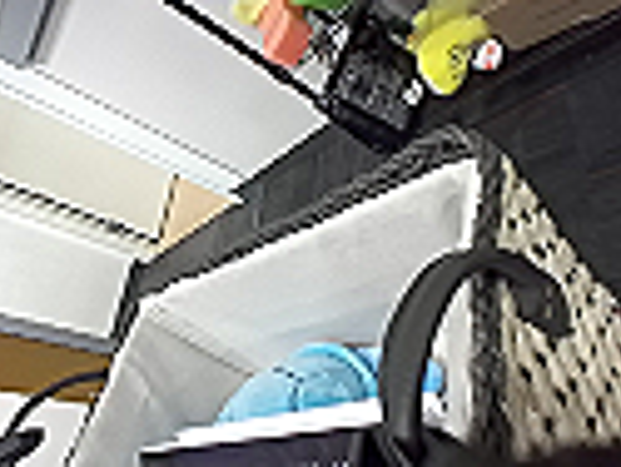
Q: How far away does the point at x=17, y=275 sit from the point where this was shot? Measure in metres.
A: 2.79 m
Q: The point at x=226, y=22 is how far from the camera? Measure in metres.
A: 1.44 m
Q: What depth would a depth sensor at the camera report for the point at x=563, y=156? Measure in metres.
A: 1.05 m
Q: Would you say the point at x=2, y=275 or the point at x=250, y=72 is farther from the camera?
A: The point at x=2, y=275
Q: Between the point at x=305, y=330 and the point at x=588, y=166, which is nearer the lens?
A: The point at x=305, y=330
